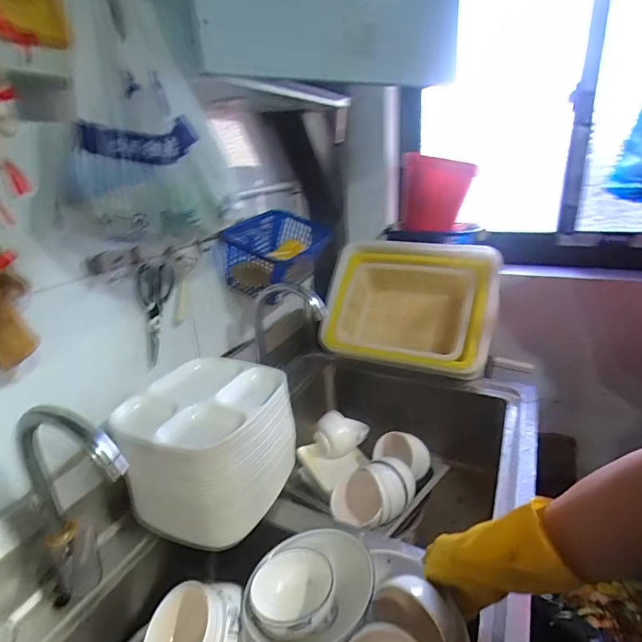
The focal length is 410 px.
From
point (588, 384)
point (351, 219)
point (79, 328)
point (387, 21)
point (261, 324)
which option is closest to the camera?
point (387, 21)

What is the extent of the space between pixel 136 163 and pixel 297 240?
55.7cm

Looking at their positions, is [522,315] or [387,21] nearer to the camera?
[387,21]

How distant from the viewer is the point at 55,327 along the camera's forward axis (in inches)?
26.94

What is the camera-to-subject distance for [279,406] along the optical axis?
0.705 meters

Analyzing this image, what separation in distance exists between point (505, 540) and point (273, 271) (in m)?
0.631

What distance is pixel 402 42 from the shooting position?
684mm

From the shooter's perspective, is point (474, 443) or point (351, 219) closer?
point (474, 443)

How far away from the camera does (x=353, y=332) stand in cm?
118.3

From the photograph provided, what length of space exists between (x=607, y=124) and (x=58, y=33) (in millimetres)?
1151

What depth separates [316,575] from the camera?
1.956 ft

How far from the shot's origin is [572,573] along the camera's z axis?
1.384 feet

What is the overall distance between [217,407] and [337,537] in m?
0.270

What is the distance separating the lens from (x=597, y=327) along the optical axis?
116.0 cm

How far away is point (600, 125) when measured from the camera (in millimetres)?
1013

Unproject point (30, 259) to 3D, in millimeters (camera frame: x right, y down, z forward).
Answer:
(-420, -89, 597)

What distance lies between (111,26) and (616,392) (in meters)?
1.438

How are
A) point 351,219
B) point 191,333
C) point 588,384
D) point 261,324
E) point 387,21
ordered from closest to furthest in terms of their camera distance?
1. point 387,21
2. point 191,333
3. point 261,324
4. point 588,384
5. point 351,219

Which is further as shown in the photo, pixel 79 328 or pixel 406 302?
pixel 406 302

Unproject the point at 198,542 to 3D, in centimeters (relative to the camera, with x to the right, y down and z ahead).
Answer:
(-19.3, 34.9, 64.9)

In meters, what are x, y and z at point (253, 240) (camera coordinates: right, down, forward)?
(-0.170, -0.202, 1.040)

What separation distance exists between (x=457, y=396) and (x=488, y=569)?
66.9 cm

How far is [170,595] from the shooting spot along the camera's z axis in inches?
21.98
